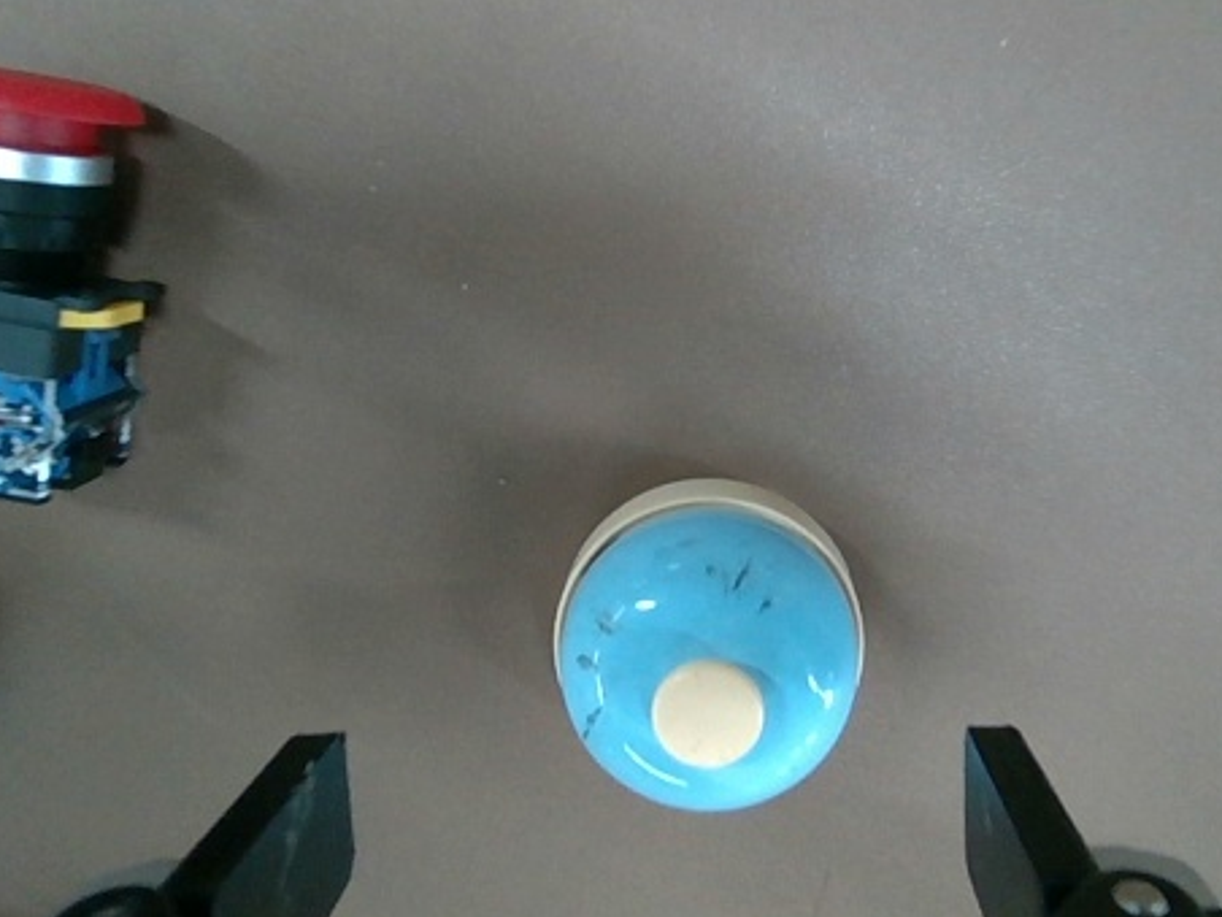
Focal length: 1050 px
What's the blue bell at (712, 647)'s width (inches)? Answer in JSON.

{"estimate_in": 2.3}

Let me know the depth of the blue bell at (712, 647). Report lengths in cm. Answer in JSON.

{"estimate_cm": 18.6}

